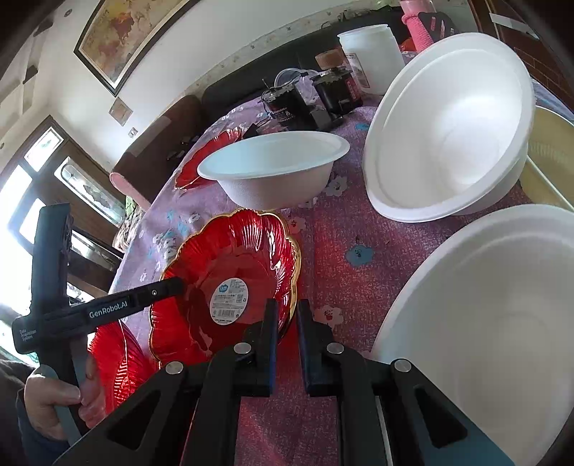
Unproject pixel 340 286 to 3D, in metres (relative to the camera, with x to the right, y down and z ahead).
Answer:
(0.038, 0.026, 0.141)

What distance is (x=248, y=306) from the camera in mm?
170

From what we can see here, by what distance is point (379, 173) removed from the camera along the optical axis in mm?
152

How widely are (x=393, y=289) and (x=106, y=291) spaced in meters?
1.135

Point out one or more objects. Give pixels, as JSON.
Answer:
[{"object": "cream bowl", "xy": [553, 161]}]

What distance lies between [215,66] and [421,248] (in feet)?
6.246

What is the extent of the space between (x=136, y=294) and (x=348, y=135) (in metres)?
0.263

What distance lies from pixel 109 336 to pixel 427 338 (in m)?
0.265

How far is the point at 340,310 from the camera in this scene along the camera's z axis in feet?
0.434

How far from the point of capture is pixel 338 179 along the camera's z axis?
0.192 meters

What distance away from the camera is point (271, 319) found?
9.8 centimetres

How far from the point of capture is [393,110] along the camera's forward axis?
150mm

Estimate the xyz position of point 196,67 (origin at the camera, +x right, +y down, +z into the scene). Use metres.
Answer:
(-0.709, -1.468, 1.239)

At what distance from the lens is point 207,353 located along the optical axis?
164 mm

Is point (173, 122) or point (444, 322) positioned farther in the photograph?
point (173, 122)

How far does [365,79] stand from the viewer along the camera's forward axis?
9.21 inches

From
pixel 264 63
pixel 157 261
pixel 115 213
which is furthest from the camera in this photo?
pixel 115 213

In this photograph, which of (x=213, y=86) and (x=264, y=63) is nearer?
(x=264, y=63)
